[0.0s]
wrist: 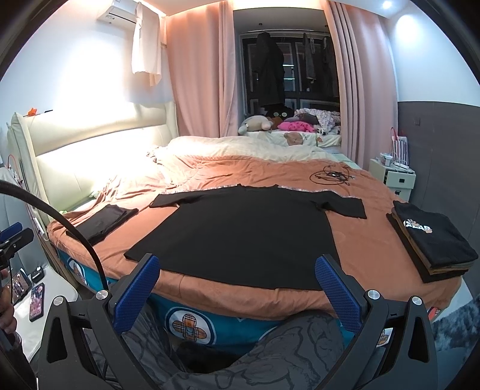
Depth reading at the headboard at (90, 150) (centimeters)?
Approximately 86 cm.
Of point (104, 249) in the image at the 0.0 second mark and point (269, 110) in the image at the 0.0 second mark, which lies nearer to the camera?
Point (104, 249) in the image at the 0.0 second mark.
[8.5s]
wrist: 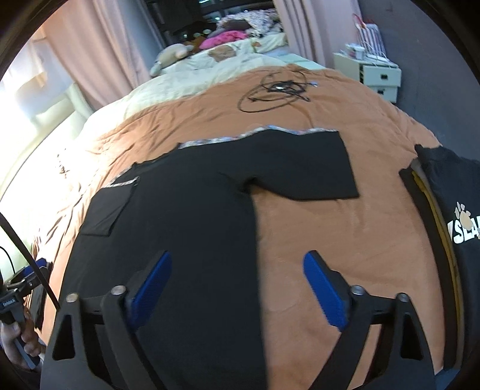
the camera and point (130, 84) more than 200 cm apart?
Nope.
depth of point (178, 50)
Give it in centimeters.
Approximately 107 cm.
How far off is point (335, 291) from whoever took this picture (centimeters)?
Approximately 7 cm.
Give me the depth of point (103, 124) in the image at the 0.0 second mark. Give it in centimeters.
Approximately 96 cm.
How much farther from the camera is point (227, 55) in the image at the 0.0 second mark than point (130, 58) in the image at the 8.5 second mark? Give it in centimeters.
52 cm.
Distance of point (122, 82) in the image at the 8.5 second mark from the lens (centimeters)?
Approximately 110 cm.
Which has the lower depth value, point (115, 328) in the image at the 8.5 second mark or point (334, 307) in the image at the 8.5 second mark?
Point (115, 328) in the image at the 8.5 second mark.
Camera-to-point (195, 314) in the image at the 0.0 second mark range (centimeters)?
Approximately 37 cm.
